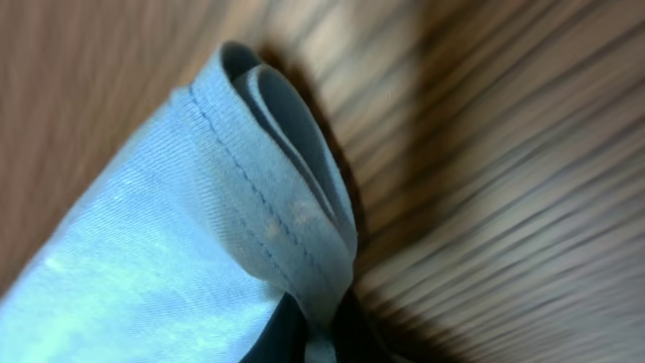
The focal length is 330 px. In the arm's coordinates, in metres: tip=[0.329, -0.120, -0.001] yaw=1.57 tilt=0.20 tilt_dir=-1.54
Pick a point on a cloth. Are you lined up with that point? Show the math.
Cloth: pixel (207, 227)
Where the gripper would land: (324, 281)
Gap right in the image ≈ -0.032 m
Gap up in the image ≈ 0.021 m
Image right, in the arm's axes = (cos(yaw), sin(yaw)) = (cos(1.57), sin(1.57)) = (0.001, 1.000)
Image up, in the arm's axes = (-sin(yaw), cos(yaw)) = (-1.000, 0.001)
Move = gap right × image right + gap up × image up = -0.032 × (0.001, 1.000) + 0.021 × (-1.000, 0.001) = (-0.021, -0.032) m
New position = tip + move = (0.329, -0.120) + (-0.021, -0.032) = (0.308, -0.152) m
Distance to move = √((-0.021)² + (-0.032)²) = 0.038 m
Lined up (within 0.02 m)? 0.038 ≥ 0.02, so no
